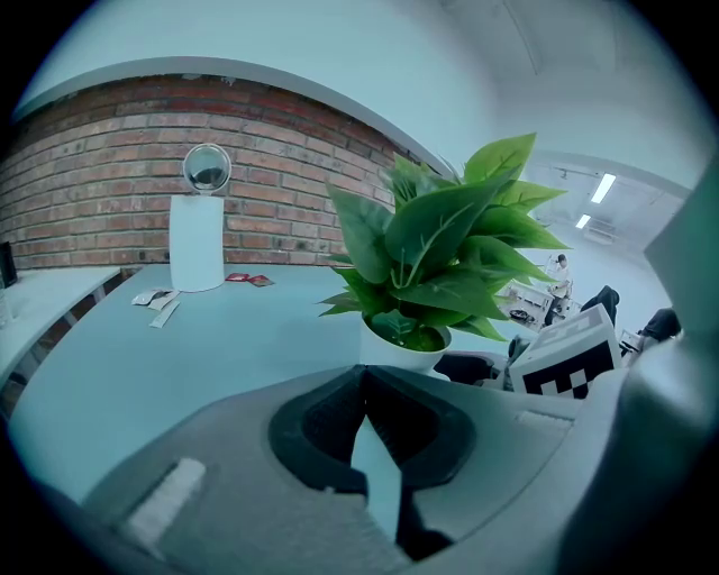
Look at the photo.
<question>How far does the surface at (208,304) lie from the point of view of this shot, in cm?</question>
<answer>27.3 cm from the camera.</answer>
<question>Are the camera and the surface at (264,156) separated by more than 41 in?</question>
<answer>Nope</answer>
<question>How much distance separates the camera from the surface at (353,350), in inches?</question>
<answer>It's roughly 10.3 in from the lens.</answer>
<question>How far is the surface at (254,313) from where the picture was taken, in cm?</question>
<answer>29.4 cm or so.</answer>
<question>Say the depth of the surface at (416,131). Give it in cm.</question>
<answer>It's 60.0 cm away.</answer>
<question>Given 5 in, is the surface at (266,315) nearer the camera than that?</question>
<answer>Nope</answer>
